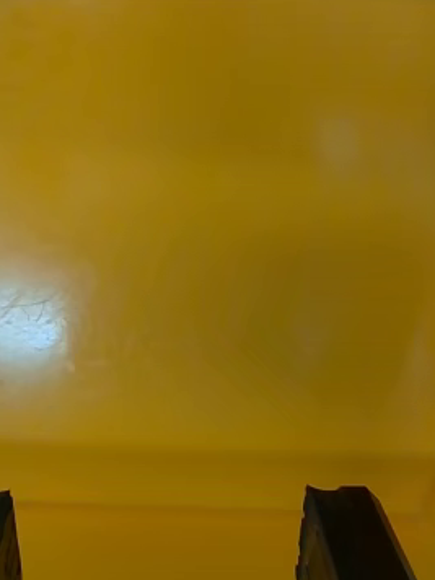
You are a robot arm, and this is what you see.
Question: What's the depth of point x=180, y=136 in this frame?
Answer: 22.2 centimeters

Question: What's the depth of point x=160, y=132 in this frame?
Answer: 22.0 centimeters

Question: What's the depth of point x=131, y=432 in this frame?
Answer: 29.9 centimeters

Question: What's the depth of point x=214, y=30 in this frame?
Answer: 20.2 centimeters

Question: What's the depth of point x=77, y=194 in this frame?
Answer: 22.9 centimeters

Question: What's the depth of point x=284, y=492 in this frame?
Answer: 33.4 centimeters

